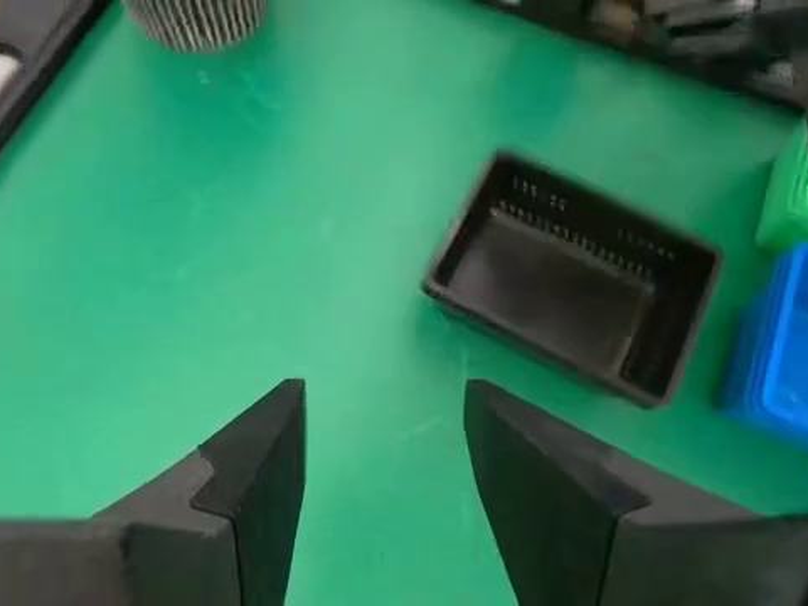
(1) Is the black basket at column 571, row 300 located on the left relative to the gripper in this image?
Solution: No
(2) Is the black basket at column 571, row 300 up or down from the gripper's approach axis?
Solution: down
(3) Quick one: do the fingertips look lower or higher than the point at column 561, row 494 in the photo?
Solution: Higher
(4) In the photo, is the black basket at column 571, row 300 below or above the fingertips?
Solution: Above
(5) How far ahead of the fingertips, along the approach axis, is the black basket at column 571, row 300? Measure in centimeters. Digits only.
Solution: 26.2
